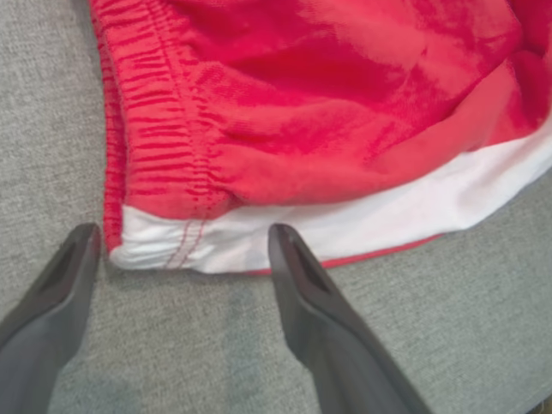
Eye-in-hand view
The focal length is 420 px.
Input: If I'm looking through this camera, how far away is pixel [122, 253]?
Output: Depth: 88 mm.
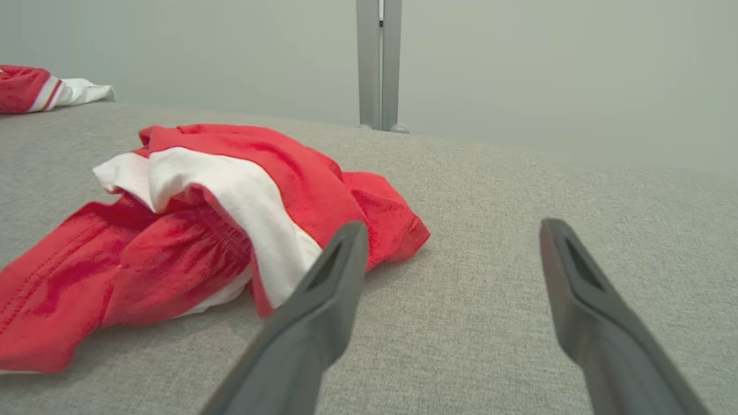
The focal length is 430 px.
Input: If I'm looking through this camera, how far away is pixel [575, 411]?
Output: Depth: 204 mm.
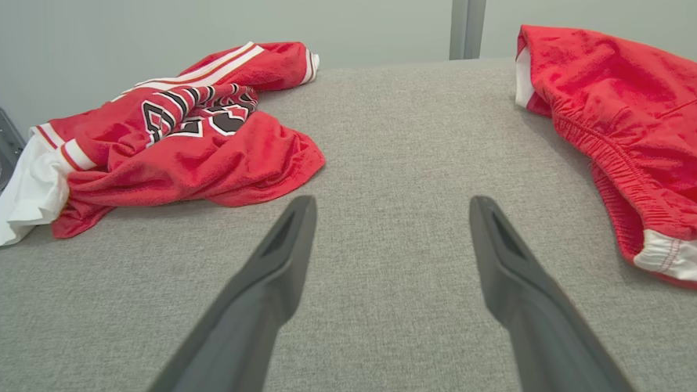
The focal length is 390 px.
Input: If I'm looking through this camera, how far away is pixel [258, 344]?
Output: Depth: 74 mm.
